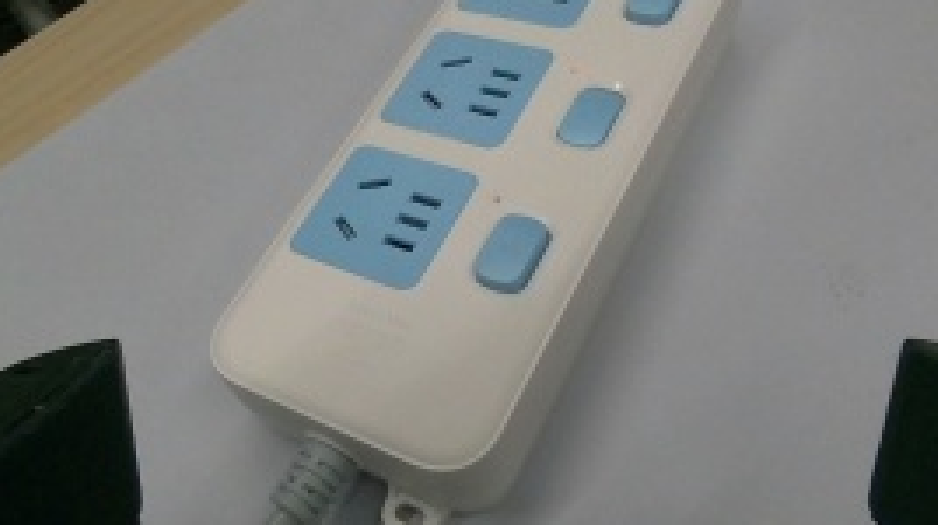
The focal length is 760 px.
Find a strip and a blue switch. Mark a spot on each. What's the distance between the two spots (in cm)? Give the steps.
Strip: pixel (477, 201), depth ≈ 17.2 cm
Blue switch: pixel (512, 253), depth ≈ 16.1 cm
Gap across the image ≈ 1.5 cm
Depth gap = 17.2 - 16.1 = 1.1 cm
Distance = √(gap across the image² + depth gap²) = √(1.5² + 1.1²) = 1.9 cm
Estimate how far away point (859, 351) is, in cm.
16.9
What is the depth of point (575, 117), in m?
0.18
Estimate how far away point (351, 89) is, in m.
0.24
